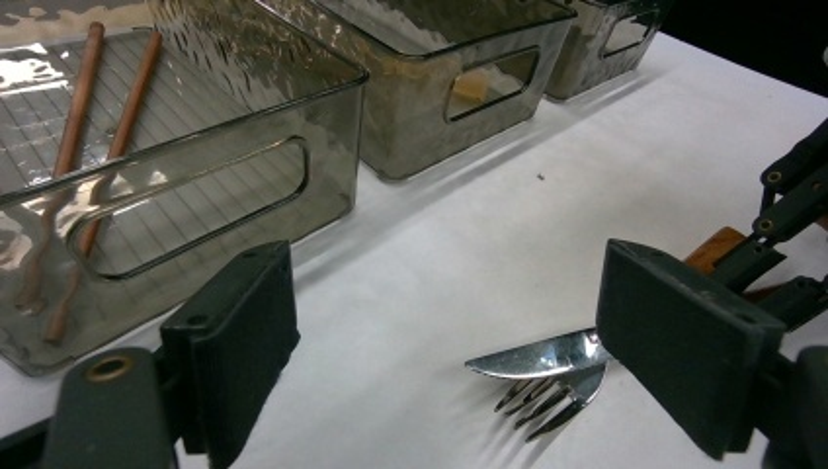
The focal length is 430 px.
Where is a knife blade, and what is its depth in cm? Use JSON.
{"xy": [571, 352], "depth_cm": 17.8}
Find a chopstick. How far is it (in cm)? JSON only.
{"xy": [55, 327], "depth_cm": 13.9}
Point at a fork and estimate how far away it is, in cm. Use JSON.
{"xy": [577, 385], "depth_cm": 17.4}
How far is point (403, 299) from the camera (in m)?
0.194
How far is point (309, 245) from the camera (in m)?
0.208
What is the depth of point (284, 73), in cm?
22.0
